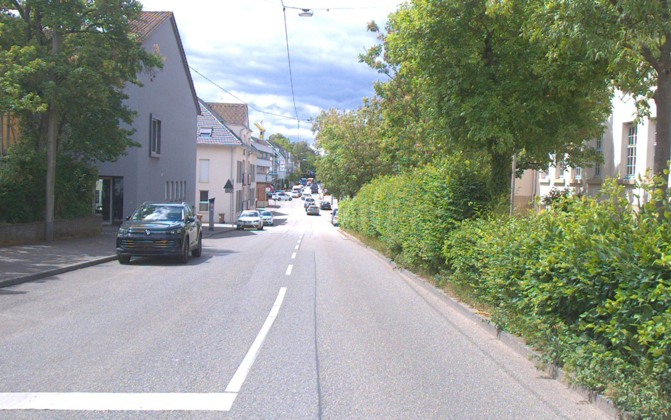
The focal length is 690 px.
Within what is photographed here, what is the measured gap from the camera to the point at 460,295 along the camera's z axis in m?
11.8

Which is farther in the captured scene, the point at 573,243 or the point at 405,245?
the point at 405,245

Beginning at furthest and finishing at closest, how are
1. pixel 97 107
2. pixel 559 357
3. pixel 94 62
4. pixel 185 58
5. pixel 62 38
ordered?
pixel 185 58 → pixel 97 107 → pixel 62 38 → pixel 94 62 → pixel 559 357

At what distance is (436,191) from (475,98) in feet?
10.6

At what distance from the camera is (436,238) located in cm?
1391

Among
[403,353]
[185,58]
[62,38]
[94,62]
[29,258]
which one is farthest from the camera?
[185,58]

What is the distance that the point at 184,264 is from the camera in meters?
18.2

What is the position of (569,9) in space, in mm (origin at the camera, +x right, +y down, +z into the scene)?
(2229, -1819, 6489)

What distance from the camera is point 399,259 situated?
19000 millimetres

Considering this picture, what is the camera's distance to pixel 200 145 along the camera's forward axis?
6818cm

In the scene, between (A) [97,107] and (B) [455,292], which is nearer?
(B) [455,292]

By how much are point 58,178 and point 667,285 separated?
25.3 meters

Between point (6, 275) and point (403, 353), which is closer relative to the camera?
point (403, 353)

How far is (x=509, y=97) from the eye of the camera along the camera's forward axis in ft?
39.8

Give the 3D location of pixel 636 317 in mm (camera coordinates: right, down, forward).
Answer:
(2313, 786, 5221)

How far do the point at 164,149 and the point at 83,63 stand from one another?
20235 millimetres

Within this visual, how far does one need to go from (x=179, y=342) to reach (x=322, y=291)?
5.19 meters

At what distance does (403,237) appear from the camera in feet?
59.3

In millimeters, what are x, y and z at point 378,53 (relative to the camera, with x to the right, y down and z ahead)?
(1150, -3969, 18290)

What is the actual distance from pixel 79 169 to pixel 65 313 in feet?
67.2

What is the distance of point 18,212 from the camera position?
928 inches

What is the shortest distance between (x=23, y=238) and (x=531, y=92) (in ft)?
60.3

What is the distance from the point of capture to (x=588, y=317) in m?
6.63
